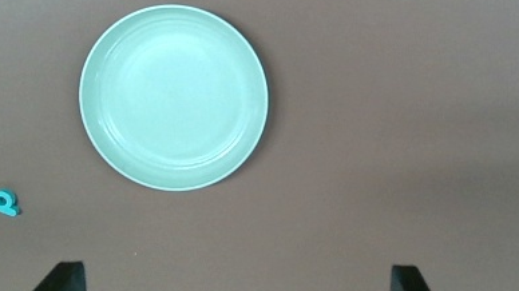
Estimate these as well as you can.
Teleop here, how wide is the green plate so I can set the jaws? Around 19.8 cm, I'd say.
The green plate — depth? Maybe 56.3 cm.
